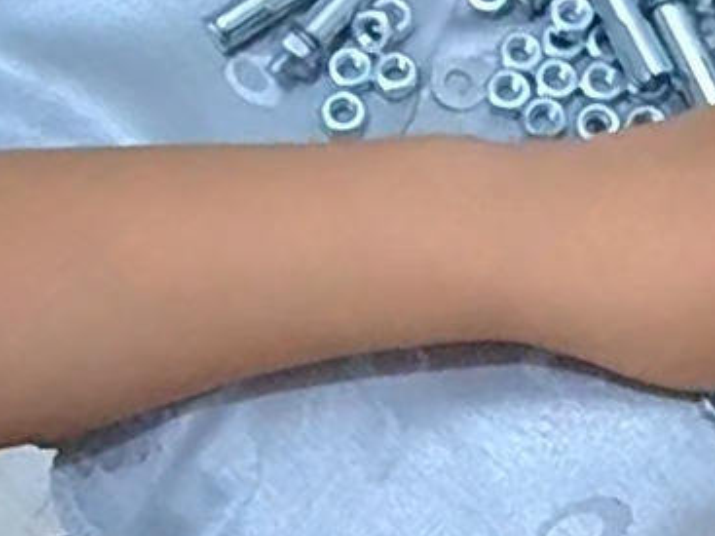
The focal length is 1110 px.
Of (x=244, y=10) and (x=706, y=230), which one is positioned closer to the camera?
(x=706, y=230)

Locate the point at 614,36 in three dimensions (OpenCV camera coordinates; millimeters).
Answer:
(77, -69, 329)

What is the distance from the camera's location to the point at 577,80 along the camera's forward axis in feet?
1.079

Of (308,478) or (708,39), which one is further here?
(708,39)

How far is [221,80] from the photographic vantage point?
330 mm

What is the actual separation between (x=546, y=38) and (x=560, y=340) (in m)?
0.105

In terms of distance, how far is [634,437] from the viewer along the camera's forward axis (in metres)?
0.299

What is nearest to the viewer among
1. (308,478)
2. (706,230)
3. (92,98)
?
(706,230)

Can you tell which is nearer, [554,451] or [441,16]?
[554,451]

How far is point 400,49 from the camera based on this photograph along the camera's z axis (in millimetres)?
331

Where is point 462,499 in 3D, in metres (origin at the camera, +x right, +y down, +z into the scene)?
(0.028, 0.061, 0.293)

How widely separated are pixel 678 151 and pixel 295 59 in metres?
0.113

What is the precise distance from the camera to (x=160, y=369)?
10.44 inches

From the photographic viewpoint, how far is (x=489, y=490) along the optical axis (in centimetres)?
29.4

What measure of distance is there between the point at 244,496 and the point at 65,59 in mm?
136

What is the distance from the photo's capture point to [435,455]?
0.974ft

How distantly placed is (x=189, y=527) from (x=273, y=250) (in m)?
0.082

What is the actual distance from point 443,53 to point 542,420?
0.114 metres

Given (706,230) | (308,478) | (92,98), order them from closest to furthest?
(706,230), (308,478), (92,98)

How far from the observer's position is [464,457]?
297 mm

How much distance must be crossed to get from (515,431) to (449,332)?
0.046 m

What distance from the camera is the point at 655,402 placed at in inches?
11.87

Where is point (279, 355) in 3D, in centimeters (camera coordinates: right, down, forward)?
(-1.9, 2.1, 27.1)
